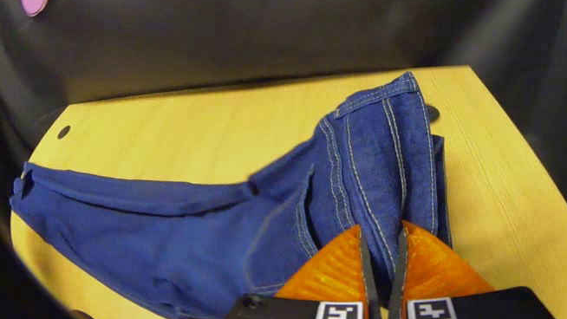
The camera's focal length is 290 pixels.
- Guess how far the spot at pixel (228, 165) is from the lens.
- ~39.2 centimetres
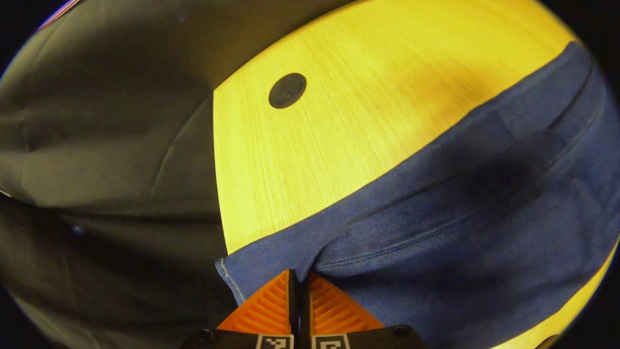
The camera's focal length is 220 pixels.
- Guess how far the spot at pixel (317, 139) is from the lens.
- ~17.2 centimetres
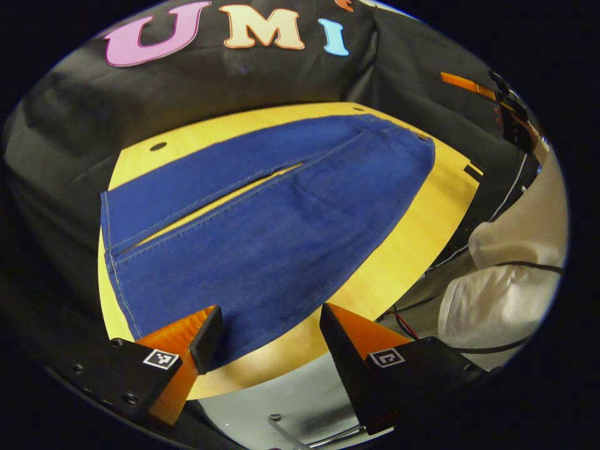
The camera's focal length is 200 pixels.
- Guess how far the yellow wooden table at (408, 250) is from the lens.
- ~22.9 centimetres
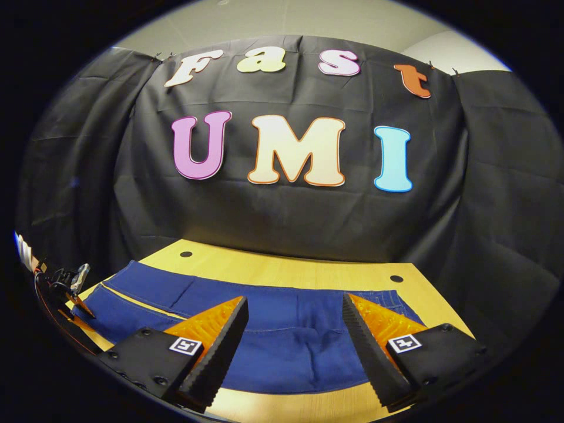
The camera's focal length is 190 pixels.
- Guess how far the jeans at (284, 346) is from the lens.
- ~27.9 centimetres
